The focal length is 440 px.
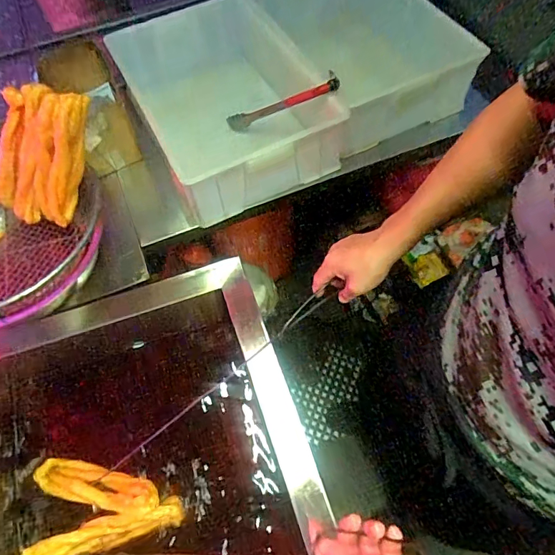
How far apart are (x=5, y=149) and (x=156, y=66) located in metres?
0.34

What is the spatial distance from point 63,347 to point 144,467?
0.24 m

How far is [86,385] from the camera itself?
0.76 m

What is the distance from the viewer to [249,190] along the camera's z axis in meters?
0.84

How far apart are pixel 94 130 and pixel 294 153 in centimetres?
37.7

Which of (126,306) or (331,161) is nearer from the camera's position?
(126,306)

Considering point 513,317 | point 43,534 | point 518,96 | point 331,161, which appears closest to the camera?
point 513,317

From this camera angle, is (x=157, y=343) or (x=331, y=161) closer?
(x=157, y=343)

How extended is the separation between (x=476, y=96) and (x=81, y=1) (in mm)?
840

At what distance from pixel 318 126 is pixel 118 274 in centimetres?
45.1

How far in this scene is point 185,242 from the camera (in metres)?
0.86

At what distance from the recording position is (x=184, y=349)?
2.567 ft

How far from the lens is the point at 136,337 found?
75.4 cm

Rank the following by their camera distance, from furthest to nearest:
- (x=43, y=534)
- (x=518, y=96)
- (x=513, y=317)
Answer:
(x=43, y=534) > (x=518, y=96) > (x=513, y=317)

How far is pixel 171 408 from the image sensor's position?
2.592 feet

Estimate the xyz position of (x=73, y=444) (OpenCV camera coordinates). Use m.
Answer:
(-0.358, 0.292, 0.754)

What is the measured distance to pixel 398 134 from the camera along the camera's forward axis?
2.980 feet

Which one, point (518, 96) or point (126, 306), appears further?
point (126, 306)

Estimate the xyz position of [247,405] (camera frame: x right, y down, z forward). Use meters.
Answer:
(-0.055, 0.227, 0.773)

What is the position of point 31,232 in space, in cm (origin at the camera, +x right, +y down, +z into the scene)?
(-44.8, -8.3, 78.4)

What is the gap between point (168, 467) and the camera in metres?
0.73

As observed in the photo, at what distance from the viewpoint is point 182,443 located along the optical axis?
2.475 feet

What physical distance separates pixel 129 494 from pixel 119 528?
0.158 ft
